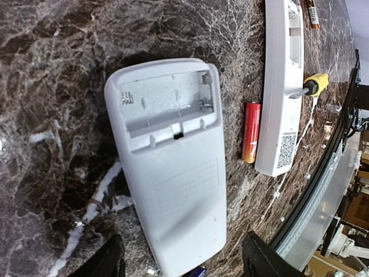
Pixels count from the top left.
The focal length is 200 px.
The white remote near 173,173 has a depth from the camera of 8.9 centimeters.
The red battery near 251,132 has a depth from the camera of 13.3 centimeters.
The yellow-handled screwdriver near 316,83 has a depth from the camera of 14.7 centimeters.
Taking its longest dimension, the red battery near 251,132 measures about 4.4 centimeters.
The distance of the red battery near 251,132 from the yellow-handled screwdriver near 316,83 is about 8.9 centimeters.
